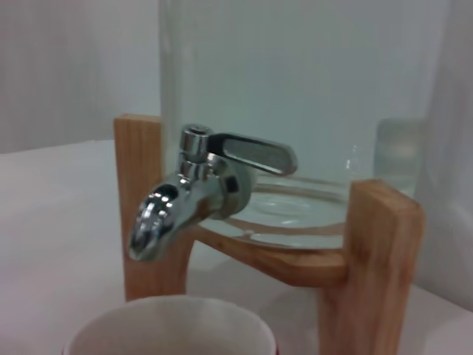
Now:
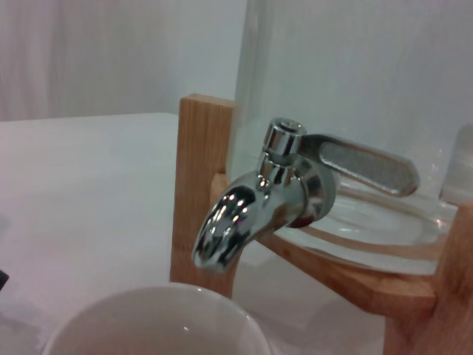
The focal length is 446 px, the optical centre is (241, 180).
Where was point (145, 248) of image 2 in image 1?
[103, 267]
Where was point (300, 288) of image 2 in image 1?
[254, 286]
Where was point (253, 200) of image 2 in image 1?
[177, 196]
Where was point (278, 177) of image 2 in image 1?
[196, 174]
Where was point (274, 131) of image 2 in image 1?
[186, 135]
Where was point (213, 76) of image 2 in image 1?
[160, 99]
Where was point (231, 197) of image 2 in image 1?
[156, 195]
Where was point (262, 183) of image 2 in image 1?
[183, 181]
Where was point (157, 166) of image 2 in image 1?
[114, 190]
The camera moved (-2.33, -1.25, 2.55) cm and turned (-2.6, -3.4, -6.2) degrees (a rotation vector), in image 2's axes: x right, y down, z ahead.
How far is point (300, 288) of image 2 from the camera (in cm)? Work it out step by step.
Same point in image 1: (254, 286)
Lens distortion: small
Without the rotation = (254, 286) rotated by (2.6, 3.4, 6.2) degrees = (270, 267)
Parallax in x = 270 - 300 = -30 px
Pixels from centre = 270 - 241 = 29 px
Depth = (focal length × move right - pixels from centre × move ahead) / parallax = (446 × (-2.33) - 29 × 2.55) / (-30) = (-1039.18 - 73.95) / (-30) = -1113.13 / (-30) = 37.1 cm
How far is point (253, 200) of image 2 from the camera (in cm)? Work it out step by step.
Same point in image 1: (177, 196)
Lens distortion: small
Without the rotation = (177, 196) rotated by (2.6, 3.4, 6.2) degrees = (204, 170)
Parallax in x = 204 - 253 = -49 px
Pixels from centre = 204 - 241 = -37 px
Depth = (focal length × move right - pixels from centre × move ahead) / parallax = (446 × (-2.33) - (-37) × 2.55) / (-49) = (-1039.18 - (-94.35)) / (-49) = -944.83 / (-49) = 19.3 cm
